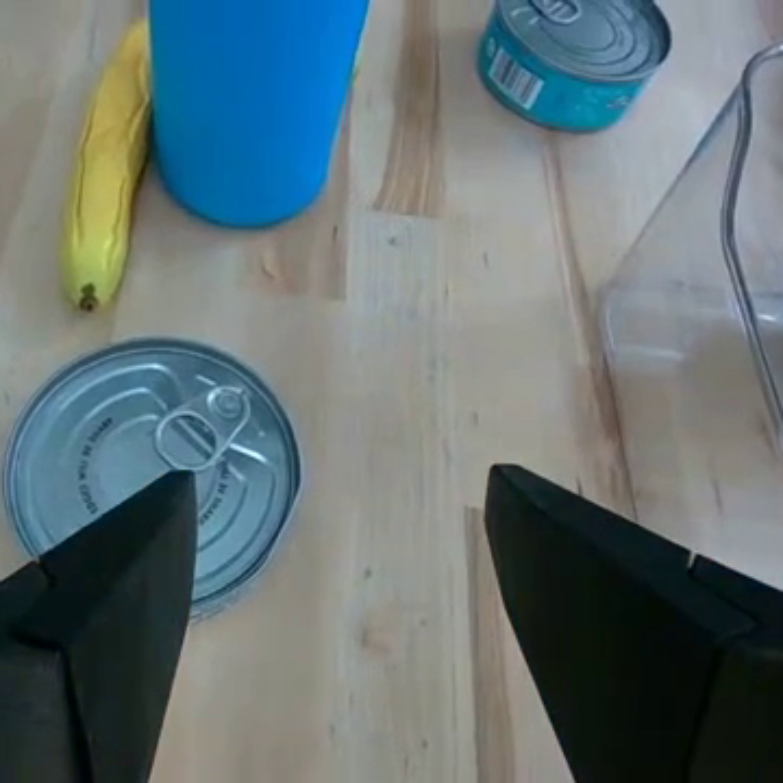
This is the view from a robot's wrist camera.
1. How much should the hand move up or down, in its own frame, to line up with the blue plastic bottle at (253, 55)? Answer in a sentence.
It's 2.9 in up.
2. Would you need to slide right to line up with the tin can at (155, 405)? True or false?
false
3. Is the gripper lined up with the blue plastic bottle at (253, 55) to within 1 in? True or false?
false
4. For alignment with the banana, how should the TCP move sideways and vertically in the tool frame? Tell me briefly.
About 3.0 in left and 1.8 in up.
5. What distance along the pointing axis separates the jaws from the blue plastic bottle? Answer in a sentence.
The blue plastic bottle is 5.6 in ahead.
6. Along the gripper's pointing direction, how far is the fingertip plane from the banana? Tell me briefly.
Approximately 7.0 in.
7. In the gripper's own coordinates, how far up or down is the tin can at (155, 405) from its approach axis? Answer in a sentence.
It's 1.0 in down.
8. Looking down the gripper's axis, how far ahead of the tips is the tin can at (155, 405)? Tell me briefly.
4.2 in forward.
